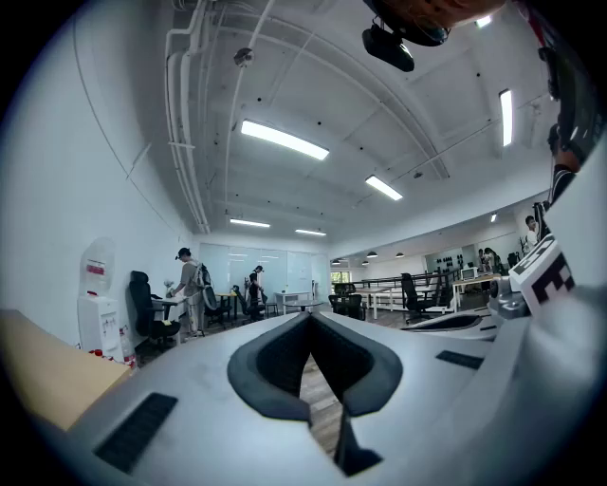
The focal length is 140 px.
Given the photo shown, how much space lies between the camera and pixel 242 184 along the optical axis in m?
3.642

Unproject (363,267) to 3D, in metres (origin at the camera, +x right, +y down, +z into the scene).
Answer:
(2.526, 1.127, 6.116)

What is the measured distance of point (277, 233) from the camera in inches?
225.21

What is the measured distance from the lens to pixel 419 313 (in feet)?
8.110

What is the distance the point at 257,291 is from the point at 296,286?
1.952m

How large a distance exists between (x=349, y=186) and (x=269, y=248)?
3574 mm

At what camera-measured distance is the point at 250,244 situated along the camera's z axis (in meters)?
5.056

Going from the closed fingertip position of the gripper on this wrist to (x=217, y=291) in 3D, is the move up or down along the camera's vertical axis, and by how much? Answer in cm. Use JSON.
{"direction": "down", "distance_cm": 154.9}

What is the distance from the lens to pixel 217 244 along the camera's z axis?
4.422 m

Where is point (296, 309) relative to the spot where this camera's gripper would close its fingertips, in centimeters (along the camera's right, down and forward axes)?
(-42.0, 250.1, 496.0)

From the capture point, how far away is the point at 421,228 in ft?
10.732

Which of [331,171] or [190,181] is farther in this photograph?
[331,171]

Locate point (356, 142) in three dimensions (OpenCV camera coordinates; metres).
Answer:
(0.958, -1.955, 2.402)

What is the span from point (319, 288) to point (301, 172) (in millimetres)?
4674

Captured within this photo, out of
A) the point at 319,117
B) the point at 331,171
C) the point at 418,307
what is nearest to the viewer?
the point at 319,117

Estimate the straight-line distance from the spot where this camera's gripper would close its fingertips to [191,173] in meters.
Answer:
2.683

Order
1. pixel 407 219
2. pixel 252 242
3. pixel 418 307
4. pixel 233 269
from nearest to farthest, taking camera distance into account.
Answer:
pixel 418 307
pixel 407 219
pixel 233 269
pixel 252 242

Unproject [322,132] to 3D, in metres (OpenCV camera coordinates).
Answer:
(0.282, -1.995, 2.216)

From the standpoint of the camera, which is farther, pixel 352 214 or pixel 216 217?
pixel 352 214

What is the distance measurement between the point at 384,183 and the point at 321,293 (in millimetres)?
5058

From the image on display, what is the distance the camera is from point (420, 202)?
10.892 feet

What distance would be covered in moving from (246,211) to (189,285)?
3.299 meters

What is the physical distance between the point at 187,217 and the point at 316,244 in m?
5.078

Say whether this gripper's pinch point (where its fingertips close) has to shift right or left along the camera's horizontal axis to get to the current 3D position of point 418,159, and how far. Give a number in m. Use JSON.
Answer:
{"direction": "right", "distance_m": 2.557}

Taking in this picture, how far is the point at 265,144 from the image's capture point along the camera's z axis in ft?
8.157

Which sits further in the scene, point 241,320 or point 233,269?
point 233,269

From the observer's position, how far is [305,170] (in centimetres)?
329.3
